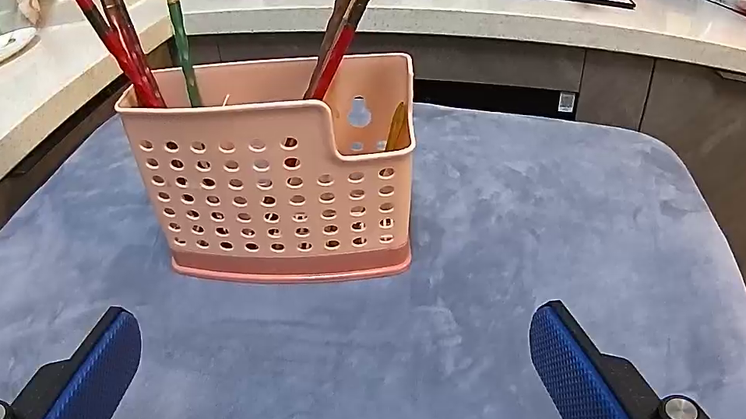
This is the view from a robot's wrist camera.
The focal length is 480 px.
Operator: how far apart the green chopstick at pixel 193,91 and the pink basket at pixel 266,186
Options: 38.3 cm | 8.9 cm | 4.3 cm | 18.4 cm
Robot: 8.9 cm
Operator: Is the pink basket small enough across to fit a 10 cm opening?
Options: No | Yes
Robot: No
